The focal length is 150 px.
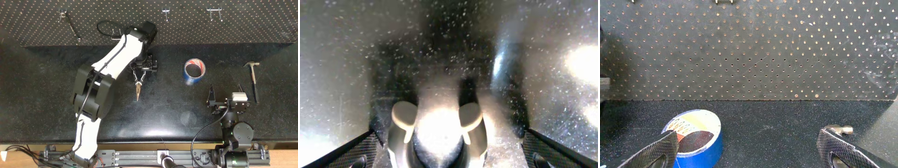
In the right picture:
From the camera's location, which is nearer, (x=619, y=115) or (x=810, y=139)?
(x=810, y=139)

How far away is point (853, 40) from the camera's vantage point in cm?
31.6

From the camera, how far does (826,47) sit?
1.053 feet

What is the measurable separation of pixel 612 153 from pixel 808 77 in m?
0.396

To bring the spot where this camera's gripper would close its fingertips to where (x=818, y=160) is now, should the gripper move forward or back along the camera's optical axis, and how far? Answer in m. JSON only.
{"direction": "forward", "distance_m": 0.142}

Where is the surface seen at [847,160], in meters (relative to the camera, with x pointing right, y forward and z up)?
(0.046, 0.071, -0.035)

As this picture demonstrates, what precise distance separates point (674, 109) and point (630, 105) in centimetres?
10.8

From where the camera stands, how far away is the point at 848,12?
29.1 centimetres

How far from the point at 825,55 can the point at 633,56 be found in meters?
0.414

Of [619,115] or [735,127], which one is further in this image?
[619,115]

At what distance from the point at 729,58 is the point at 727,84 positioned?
6.2cm

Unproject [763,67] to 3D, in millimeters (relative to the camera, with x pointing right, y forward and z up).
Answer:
(34, 338, 40)

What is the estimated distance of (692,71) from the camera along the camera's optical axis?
0.341 metres

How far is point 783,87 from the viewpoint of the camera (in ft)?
1.184

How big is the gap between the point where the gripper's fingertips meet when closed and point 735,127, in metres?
0.207

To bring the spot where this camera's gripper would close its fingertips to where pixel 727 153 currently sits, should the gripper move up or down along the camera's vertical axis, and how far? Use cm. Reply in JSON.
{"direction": "down", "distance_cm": 8.1}

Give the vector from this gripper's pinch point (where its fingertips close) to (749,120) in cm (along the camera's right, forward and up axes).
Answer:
(0.1, 21.7, -4.1)

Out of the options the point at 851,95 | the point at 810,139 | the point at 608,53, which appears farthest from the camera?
the point at 851,95

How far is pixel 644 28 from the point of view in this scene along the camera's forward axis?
11.84 inches

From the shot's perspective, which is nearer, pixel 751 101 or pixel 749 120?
pixel 749 120

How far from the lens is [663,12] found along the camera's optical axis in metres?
0.289

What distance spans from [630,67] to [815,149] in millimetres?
411

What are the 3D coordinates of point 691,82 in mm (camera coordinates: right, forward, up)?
(-130, 352, 7)

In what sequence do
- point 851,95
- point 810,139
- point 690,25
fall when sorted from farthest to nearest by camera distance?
1. point 851,95
2. point 690,25
3. point 810,139

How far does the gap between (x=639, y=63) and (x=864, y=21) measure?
475 millimetres

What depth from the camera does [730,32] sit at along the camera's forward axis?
306 millimetres

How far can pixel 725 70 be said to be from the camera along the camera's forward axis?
0.341 m
